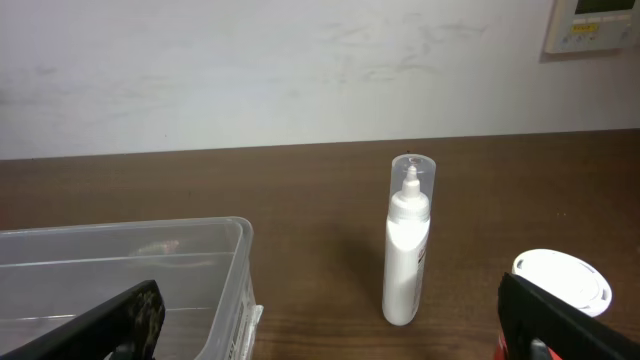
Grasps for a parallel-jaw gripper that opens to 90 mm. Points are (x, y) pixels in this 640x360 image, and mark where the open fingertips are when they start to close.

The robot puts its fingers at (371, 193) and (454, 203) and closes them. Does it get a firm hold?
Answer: Yes

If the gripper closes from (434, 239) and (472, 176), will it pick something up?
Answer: No

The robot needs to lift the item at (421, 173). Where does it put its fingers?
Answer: [[375, 198], [447, 206]]

